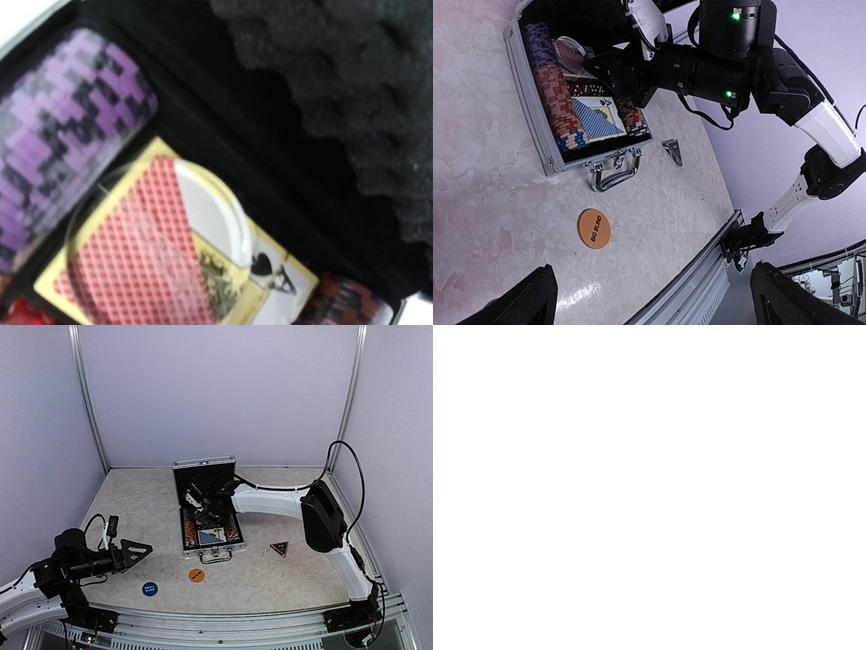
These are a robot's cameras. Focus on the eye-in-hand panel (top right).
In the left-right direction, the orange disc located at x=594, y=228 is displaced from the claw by 0.066 m to the left.
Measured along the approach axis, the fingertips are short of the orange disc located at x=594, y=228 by 0.149 m.
